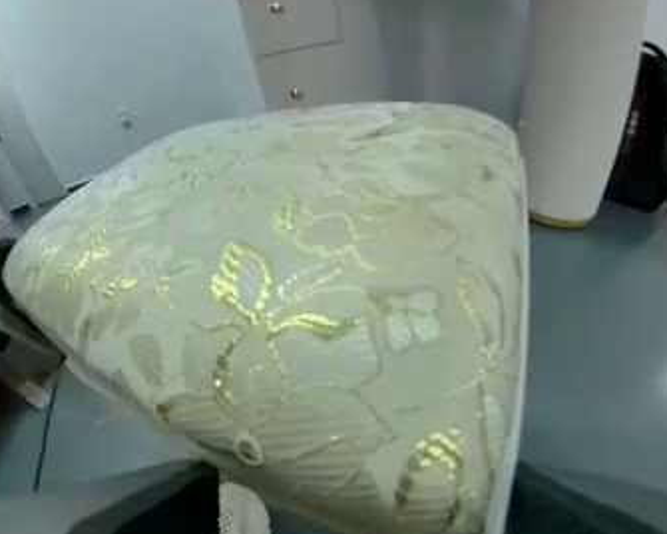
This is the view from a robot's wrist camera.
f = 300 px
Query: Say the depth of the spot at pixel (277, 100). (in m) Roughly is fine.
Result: Looks like 0.86 meters.
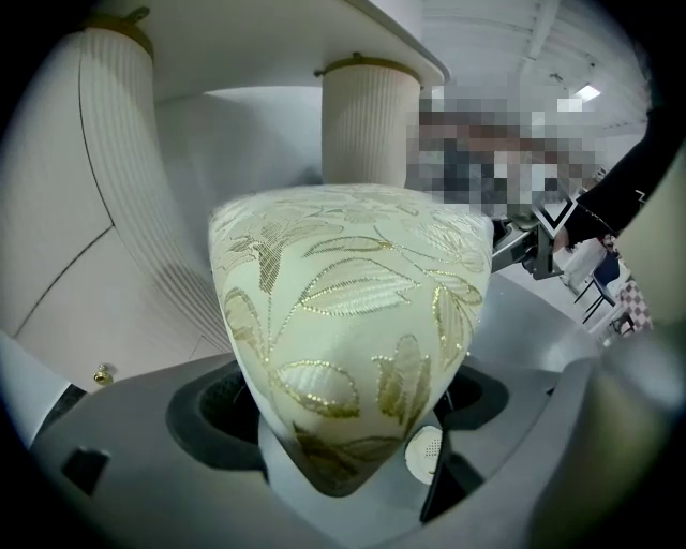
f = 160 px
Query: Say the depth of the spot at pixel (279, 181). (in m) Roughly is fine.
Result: Looks like 0.55 meters.
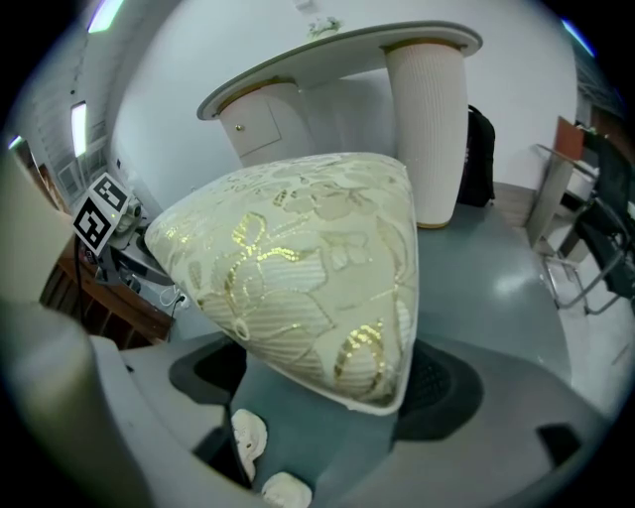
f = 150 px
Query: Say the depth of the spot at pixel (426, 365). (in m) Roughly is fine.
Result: Looks like 0.07 meters.
